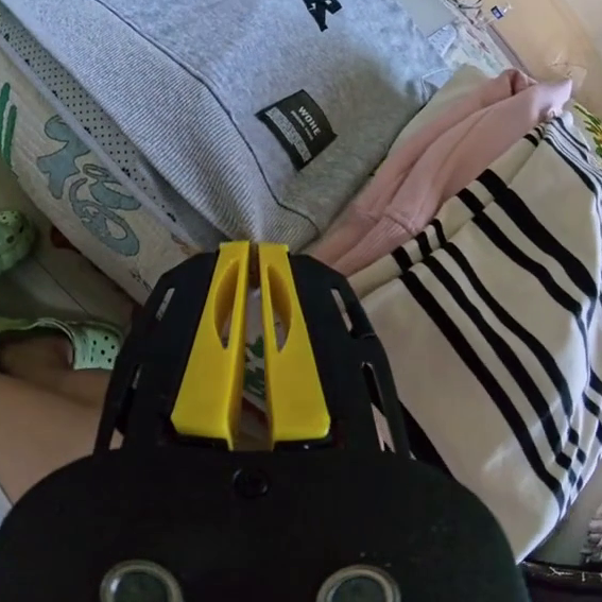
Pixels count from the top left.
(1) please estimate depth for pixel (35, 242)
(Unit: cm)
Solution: 57.4 centimetres, roughly.
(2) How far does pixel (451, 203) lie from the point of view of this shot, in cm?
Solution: Around 21.5 centimetres.
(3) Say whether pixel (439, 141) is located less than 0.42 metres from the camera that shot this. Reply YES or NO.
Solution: YES
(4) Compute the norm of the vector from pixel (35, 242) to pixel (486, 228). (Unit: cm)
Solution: Somewhere around 90.6 centimetres.
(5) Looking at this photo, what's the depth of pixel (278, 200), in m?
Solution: It's 0.243 metres away.
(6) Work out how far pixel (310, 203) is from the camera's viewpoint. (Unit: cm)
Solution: Close to 25.3 centimetres.
